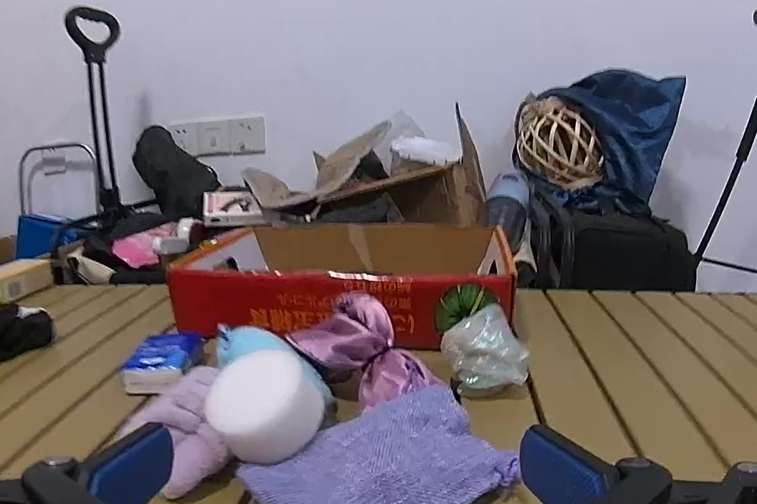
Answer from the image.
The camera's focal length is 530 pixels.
Rotating the image by a full turn, which half holds the blue tissue pack, right or left?
left

To bring the white foam cylinder at [265, 405] toward the lilac knitted pouch, should the gripper drag it rightward in the image?
yes

Zoomed in at the bottom of this image and scrolling up, which of the lilac knitted pouch or the pink satin bow comes into view first?
the lilac knitted pouch

For someone standing opposite the camera and facing it, is the blue tissue pack to their right or left of the lilac knitted pouch?
right

Suppose the gripper picks items starting from the bottom of the frame and working up. Which of the lilac knitted pouch or the pink satin bow does it pick second?
the pink satin bow

Which wording, closer to or farther from, turns 'the lilac knitted pouch is ___ the lens than the blue tissue pack' into an incorrect statement?
farther from

